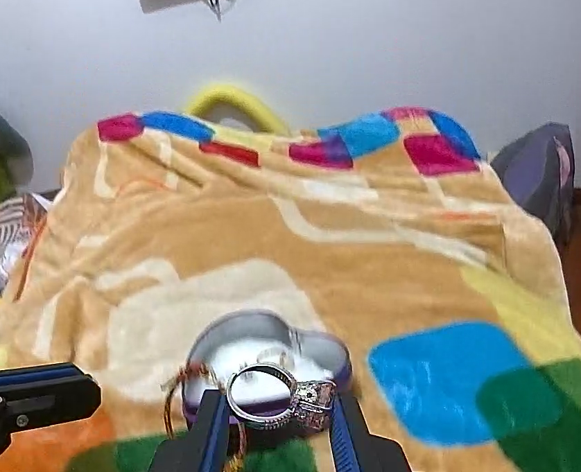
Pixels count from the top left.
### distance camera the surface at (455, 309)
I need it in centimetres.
Roughly 29.7 centimetres.

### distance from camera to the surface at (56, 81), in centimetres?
That's 143.1 centimetres.

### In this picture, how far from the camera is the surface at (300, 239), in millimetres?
393 millimetres, roughly.

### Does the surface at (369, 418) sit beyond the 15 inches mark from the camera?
No.

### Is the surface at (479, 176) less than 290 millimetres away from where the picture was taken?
No.

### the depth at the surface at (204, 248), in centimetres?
Approximately 39.7 centimetres.

